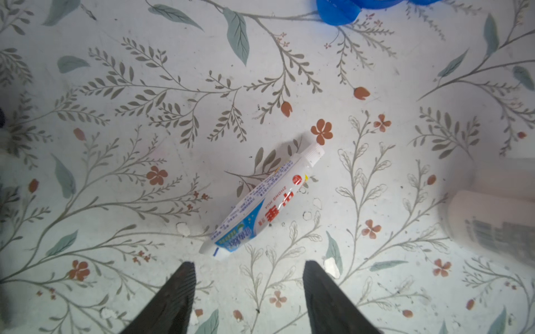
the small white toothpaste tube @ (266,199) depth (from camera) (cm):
12
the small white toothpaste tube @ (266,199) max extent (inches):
4
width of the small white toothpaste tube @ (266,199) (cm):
2
